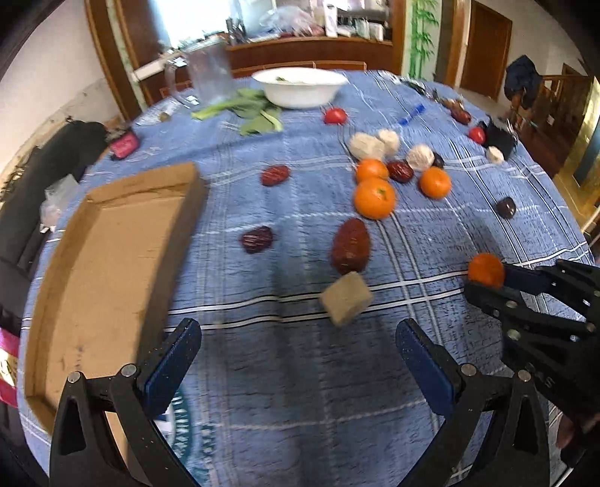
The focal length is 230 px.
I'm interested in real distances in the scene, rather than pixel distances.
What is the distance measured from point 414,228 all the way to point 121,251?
0.291 m

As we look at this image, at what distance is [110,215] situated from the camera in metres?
0.230

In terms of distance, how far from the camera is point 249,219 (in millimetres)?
199

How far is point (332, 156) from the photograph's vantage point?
242 millimetres

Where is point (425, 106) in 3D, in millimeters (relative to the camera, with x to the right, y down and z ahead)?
(241, -279, 326)

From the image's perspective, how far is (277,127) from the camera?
28.1 centimetres

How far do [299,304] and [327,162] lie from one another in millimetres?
160

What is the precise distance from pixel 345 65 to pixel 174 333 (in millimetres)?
987

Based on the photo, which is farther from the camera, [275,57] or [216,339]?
[275,57]

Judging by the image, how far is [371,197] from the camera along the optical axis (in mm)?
173

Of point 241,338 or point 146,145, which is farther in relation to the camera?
point 146,145

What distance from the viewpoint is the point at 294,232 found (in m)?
0.187

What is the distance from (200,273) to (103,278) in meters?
0.125

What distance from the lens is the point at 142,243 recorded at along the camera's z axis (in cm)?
19.5

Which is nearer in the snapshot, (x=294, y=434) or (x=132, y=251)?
(x=294, y=434)

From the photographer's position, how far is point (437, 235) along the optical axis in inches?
6.98

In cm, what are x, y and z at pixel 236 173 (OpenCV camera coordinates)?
(-7.0, -8.8, 23.9)

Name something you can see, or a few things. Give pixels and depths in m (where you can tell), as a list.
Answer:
- tan cube (346, 297): 0.128 m
- large red date (350, 245): 0.153 m
- bench (263, 394): 0.123 m
- open cardboard tray (94, 262)
